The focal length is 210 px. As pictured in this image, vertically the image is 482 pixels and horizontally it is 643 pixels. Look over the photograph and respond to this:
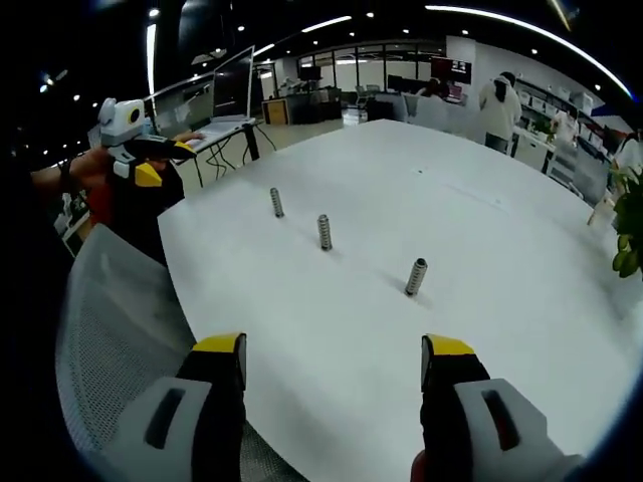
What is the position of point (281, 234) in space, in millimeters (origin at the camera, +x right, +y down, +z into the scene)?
(-80, -19, 352)

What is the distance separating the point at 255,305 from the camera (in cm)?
25.4

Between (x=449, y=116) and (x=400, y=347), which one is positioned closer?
(x=400, y=347)

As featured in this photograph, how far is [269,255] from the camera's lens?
1.041ft

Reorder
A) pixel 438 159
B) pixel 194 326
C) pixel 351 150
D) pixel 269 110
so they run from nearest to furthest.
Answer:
1. pixel 194 326
2. pixel 438 159
3. pixel 351 150
4. pixel 269 110

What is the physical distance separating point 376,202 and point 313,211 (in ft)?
0.398

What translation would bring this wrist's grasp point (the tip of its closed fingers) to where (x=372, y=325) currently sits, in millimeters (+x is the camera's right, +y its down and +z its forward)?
(44, 28, 98)

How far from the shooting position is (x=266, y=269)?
0.975 ft

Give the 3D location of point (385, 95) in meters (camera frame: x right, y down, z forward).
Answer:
(1.227, -3.301, 3.723)

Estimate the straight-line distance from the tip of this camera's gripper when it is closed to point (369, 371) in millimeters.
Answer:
95

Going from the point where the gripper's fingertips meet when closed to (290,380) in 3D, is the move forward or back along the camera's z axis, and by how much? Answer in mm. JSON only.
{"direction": "forward", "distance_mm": 59}

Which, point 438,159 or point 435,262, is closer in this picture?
point 435,262

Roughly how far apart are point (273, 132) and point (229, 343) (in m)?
5.165

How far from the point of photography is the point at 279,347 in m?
0.211

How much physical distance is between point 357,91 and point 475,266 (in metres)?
6.010

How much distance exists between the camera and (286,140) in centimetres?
356.6

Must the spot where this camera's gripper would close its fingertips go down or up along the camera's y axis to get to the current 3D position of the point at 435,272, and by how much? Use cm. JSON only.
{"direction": "up", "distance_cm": 2.5}

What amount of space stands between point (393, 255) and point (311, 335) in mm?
160

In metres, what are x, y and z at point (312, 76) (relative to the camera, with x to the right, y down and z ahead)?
(-0.401, -4.089, 3.944)

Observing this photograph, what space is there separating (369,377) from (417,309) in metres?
0.099

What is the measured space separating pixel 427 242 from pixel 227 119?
712 mm

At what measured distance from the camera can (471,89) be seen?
227.1 cm

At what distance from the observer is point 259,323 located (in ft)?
0.769

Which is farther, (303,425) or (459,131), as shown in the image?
(459,131)

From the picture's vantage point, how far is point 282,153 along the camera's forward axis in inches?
26.66

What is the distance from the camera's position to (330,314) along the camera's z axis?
0.239 m

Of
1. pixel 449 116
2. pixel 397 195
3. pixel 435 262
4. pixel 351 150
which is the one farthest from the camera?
pixel 449 116
